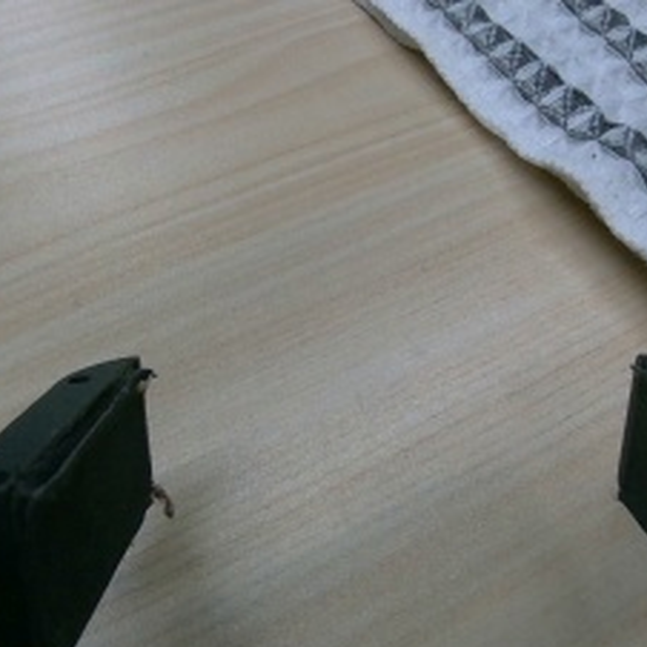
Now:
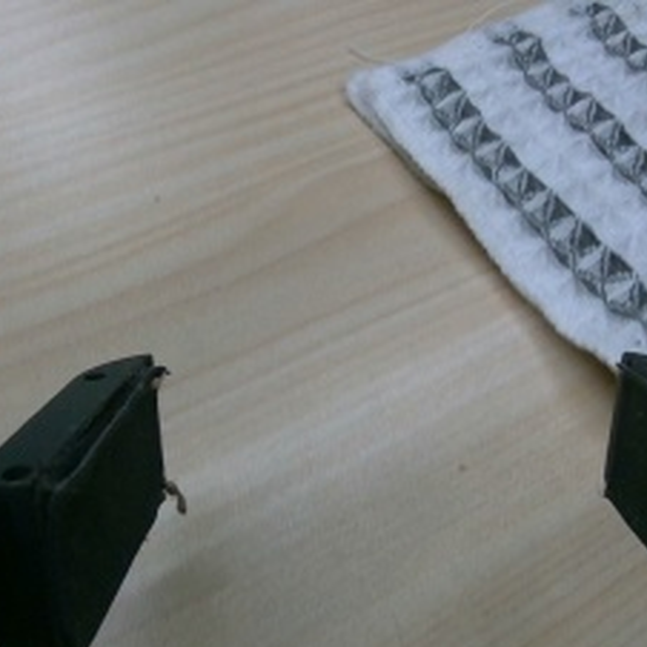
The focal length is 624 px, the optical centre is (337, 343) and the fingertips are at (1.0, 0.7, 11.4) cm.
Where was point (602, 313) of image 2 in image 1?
[563, 138]
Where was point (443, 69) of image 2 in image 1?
out of view
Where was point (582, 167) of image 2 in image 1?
[550, 22]
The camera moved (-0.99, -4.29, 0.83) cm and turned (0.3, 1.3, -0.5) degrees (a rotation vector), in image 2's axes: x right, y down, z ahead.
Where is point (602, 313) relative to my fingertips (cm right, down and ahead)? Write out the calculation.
Same point in image 1: (563, 138)
Lens distortion: small
With the camera's turn undone = (563, 138) rotated by (-0.3, -1.3, 0.5) degrees = (548, 145)
Disparity in y = 145 - 313 = -168 px
Pixels from centre = 145 - 343 = -198 px
Depth = (focal length × move down - pixels from centre × move ahead) / disparity = (624 × (-4.29) - (-198) × 0.83) / (-168) = (-2676.96 - (-164.34)) / (-168) = -2512.62 / (-168) = 15.0 cm
Right of the camera = (x - centre x) × depth / focal length = (602 - 337) × 15.0 / 624 = 6.4 cm
Down from the camera = (y - centre y) × depth / focal length = (313 - 343) × 15.0 / 624 = -0.7 cm
Offset = (right, down, depth) - fingertips = (6.4, -0.7, 15.0) - (1.0, 0.7, 11.4) = (5.4, -1.4, 3.6) cm
If I closed now, would that point be between the fingertips? no
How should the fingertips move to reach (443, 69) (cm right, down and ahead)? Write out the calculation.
Same point in image 1: out of view, so can't triangulate
Depth by eye ≈ 19.0 cm
Right of the camera = (x - centre x) × depth / focal length = (443 - 337) × 19.0 / 624 = 3.2 cm
Down from the camera = (y - centre y) × depth / focal length = (69 - 343) × 19.0 / 624 = -8.3 cm
Offset = (right, down, depth) - fingertips = (3.2, -8.3, 19.0) - (1.0, 0.7, 11.4) = (2.2, -9.0, 7.6) cm
If I closed now, would that point be between the fingertips? no
